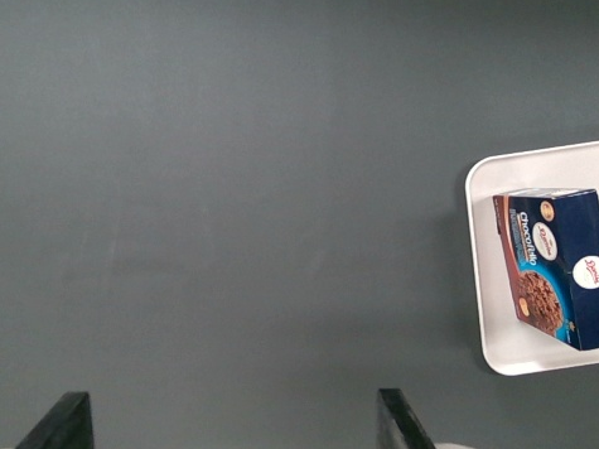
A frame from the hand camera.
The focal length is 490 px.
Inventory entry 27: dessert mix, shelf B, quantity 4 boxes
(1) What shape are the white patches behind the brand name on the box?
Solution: round
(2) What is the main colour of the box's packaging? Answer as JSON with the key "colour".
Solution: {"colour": "dark blue"}
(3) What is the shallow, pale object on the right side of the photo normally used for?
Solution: holding or carrying items
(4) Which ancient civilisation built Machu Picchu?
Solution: the Inca
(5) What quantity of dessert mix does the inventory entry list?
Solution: The entry lists 4 boxes of dessert mix.
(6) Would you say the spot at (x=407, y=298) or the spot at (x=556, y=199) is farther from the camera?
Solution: the spot at (x=407, y=298)
